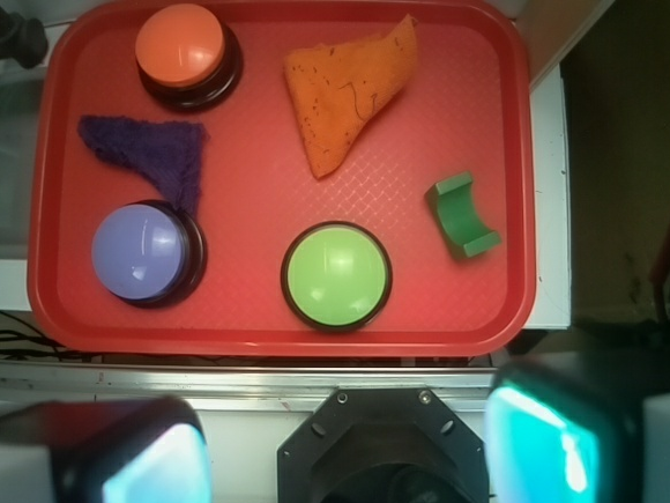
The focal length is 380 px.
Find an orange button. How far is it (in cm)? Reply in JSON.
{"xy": [185, 49], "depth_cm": 27.8}
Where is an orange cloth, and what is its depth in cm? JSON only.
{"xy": [342, 89], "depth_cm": 28.3}
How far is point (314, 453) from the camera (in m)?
0.26
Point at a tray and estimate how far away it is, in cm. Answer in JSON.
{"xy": [483, 328], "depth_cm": 30.0}
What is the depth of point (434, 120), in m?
0.31
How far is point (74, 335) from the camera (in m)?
0.28
